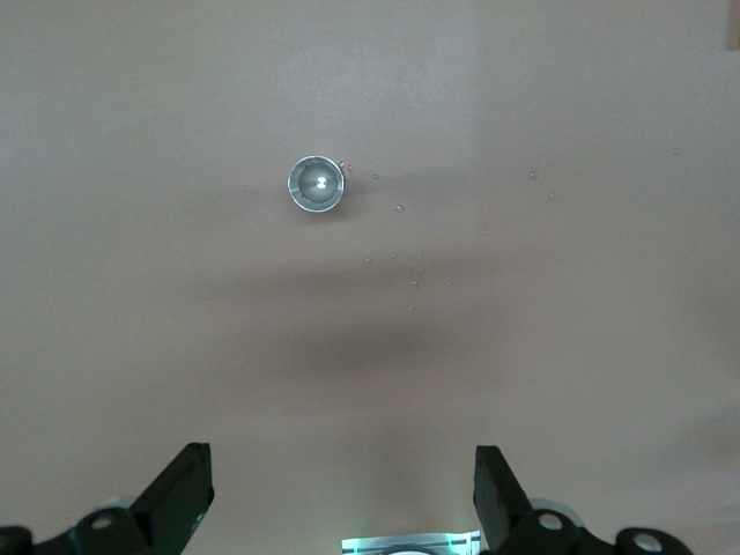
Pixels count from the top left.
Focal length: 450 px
The z-distance from the camera to the surface at (383,382) is 22.2 inches.
The z-distance from the camera to the surface at (84,374) is 21.6 inches.
The z-distance from the camera to the surface at (481,488) is 5.8 inches.
The z-distance from the camera to the surface at (232,393) is 22.1 inches.
The z-distance from the camera to the surface at (360,229) is 20.1 inches.
The z-distance from the camera to the surface at (435,538) is 25.0 inches.
The depth at the surface at (297,451) is 23.1 inches.
